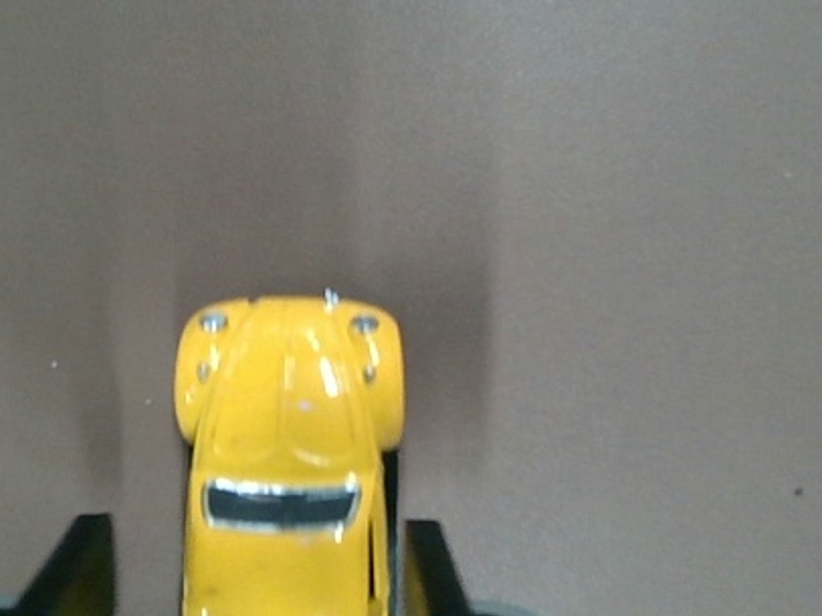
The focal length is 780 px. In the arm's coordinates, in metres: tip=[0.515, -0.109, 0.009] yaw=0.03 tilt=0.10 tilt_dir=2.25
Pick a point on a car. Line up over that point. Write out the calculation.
Car: at (289, 532)
Going straight down, the gripper lands at: (262, 556)
Offset right in the picture ≈ 0.009 m
Offset up in the picture ≈ 0.017 m
Picture right, in the arm's axes = (cos(yaw), sin(yaw)) = (cos(0.03), sin(0.03)) = (1.000, 0.030)
Picture up, in the arm's axes = (-sin(yaw), cos(yaw)) = (-0.030, 1.000)
Move = offset right × picture right + offset up × picture up = 0.009 × (1.000, 0.030) + 0.017 × (-0.030, 1.000) = (0.008, 0.017) m
Goal = tip + move = (0.515, -0.109) + (0.008, 0.017) = (0.523, -0.092) m
Length of the move = √(0.008² + 0.017²) = 0.019 m
Lined up to begin with (within 0.02 m)? 0.019 < 0.02, so yes
